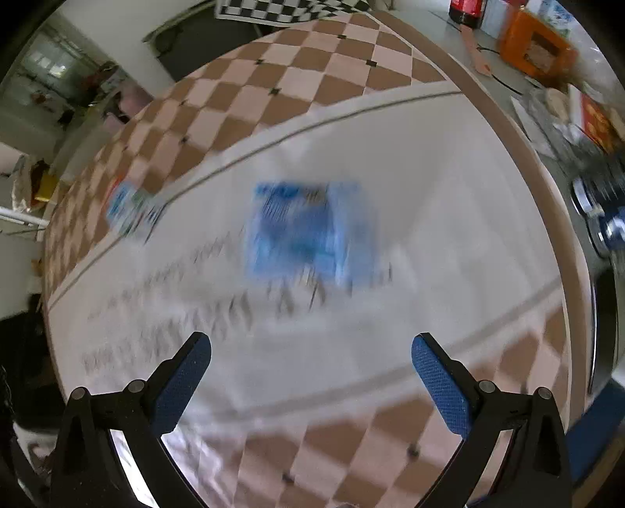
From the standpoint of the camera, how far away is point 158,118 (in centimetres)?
25.4

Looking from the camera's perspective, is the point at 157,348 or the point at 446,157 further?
the point at 157,348

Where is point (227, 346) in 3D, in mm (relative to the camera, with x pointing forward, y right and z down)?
(190, -72, 68)

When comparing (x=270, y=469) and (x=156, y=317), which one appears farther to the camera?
(x=156, y=317)

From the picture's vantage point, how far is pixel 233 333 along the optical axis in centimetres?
19.1

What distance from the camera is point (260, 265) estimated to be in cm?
18.2

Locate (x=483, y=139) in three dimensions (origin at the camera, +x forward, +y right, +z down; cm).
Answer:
(17.0, 17.2, -12.7)

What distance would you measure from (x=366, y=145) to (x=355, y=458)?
0.276m

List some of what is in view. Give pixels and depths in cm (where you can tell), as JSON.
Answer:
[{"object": "round table", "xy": [536, 167]}, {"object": "orange box", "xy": [535, 43]}, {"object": "blue plastic wrapper", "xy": [307, 231], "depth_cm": 17.2}]

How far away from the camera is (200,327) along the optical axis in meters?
0.197

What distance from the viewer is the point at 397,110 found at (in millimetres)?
188

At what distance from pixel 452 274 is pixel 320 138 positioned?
0.163 meters

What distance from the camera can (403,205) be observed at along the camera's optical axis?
178 mm

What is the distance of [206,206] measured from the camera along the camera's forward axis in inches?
8.32

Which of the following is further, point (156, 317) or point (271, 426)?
point (156, 317)

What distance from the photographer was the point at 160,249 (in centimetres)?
21.6

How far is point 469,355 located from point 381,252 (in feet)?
0.373

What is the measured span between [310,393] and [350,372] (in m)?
0.036
